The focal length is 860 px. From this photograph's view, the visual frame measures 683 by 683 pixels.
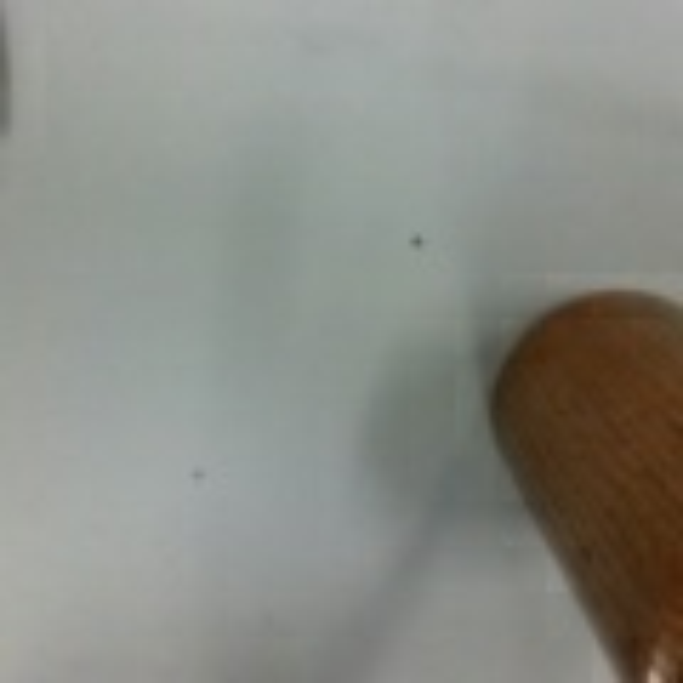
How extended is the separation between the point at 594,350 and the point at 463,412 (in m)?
0.066

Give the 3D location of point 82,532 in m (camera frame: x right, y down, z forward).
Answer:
(-0.111, 0.063, 0.336)

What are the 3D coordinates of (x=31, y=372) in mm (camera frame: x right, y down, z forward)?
(-121, 2, 312)

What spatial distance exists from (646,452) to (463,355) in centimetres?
10.7

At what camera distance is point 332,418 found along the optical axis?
0.327m

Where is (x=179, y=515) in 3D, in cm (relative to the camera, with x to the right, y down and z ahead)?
(-7.4, 5.7, 33.7)

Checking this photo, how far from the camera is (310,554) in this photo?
0.347 metres

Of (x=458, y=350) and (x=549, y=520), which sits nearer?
(x=549, y=520)

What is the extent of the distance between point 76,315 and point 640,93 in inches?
8.22

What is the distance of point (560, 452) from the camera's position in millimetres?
261

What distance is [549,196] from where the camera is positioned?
0.304 meters

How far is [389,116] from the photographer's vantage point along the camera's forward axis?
29.0 centimetres

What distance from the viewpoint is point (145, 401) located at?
1.047ft

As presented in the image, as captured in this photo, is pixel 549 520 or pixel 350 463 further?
pixel 350 463

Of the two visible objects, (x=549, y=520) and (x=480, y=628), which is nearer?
(x=549, y=520)

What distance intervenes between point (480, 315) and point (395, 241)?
43 mm

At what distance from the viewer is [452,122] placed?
29.3cm

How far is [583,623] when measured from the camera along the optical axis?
367 mm

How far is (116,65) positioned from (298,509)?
0.566ft

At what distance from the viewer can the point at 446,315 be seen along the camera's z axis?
316 millimetres

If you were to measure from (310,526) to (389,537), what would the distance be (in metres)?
0.033
